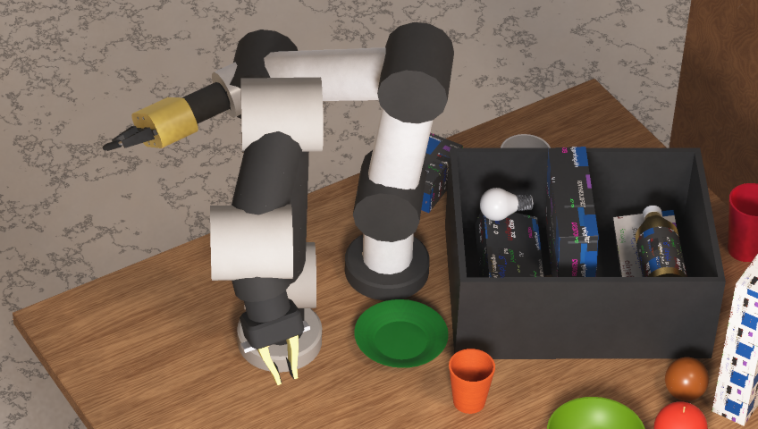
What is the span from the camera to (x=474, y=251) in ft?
12.546

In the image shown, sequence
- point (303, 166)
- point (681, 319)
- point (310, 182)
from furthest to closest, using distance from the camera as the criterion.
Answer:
point (310, 182), point (681, 319), point (303, 166)

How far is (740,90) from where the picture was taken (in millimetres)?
4152

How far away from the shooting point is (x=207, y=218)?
509.8 cm

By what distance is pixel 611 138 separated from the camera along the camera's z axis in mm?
4036

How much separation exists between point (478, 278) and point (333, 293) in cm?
30.4

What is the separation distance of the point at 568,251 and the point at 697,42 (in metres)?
0.771

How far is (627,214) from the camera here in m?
3.855

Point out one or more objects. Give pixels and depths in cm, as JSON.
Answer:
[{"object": "bottle", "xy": [659, 246], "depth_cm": 363.4}, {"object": "cup", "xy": [470, 379], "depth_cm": 359.4}]

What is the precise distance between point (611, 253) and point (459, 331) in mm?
354

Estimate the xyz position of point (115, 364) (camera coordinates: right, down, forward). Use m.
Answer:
(-0.404, 0.230, 3.628)

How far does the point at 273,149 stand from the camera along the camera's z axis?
3138 millimetres

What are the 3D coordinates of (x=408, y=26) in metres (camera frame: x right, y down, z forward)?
(0.044, -0.279, 3.498)

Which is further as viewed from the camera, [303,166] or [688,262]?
[688,262]

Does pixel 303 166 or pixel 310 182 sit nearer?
pixel 303 166

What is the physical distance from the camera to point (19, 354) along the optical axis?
4.795 metres

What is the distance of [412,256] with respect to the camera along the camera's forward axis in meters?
3.766

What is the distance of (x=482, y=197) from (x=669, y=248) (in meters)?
0.304
